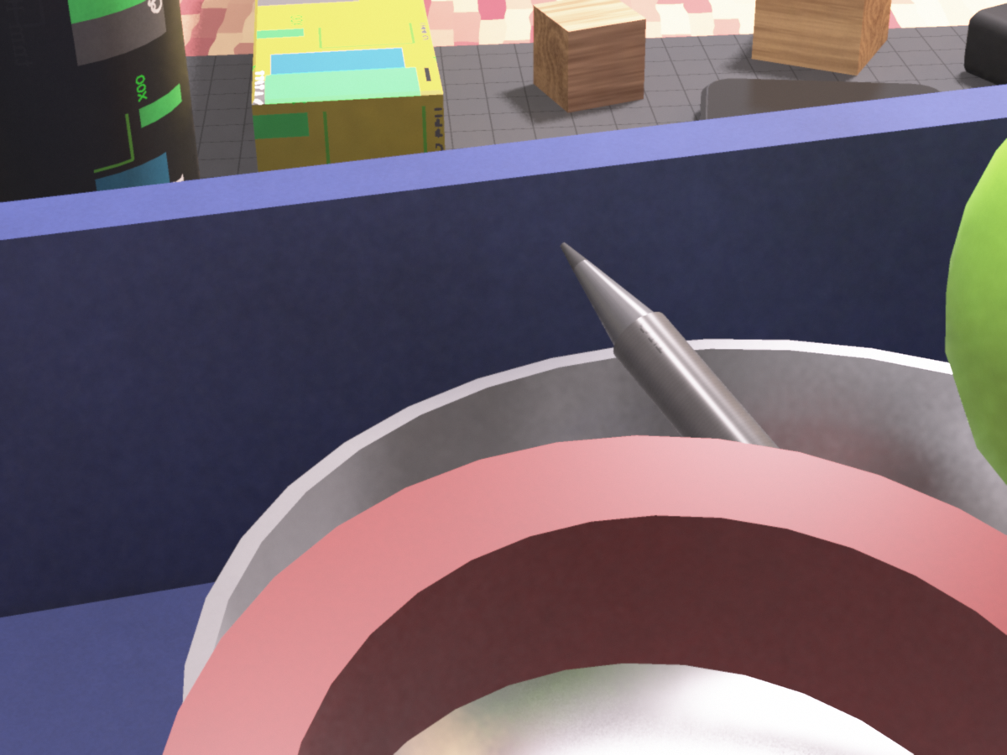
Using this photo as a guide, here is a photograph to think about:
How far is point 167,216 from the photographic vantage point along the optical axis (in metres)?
0.268

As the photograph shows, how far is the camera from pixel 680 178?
0.939ft

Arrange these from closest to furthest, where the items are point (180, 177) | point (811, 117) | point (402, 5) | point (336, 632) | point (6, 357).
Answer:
1. point (336, 632)
2. point (6, 357)
3. point (811, 117)
4. point (180, 177)
5. point (402, 5)

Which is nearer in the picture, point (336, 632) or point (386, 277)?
point (336, 632)

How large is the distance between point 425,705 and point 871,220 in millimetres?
158

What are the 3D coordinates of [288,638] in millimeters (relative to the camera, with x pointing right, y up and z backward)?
(-20, -24, -155)

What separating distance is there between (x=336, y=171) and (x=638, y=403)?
0.063 metres

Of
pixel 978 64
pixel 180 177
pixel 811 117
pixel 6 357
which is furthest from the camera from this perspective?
pixel 978 64

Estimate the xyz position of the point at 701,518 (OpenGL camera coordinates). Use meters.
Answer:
(0.020, -0.014, -0.170)

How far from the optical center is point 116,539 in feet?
0.967

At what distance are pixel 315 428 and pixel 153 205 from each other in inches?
1.90

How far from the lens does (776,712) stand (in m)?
0.267

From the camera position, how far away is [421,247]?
281 mm

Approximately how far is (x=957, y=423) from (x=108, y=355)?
0.135 m

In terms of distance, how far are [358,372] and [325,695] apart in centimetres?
14.2

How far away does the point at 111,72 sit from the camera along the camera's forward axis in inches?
13.86

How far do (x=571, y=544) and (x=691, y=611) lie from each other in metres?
0.019

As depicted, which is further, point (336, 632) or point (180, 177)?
point (180, 177)

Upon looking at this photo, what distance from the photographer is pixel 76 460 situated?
11.22 inches

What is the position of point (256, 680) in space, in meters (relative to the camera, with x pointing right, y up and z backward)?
(-0.022, -0.027, -0.151)

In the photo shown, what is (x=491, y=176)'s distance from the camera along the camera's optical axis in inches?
10.98

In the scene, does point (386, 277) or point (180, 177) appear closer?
point (386, 277)

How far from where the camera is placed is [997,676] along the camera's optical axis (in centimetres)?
16.6
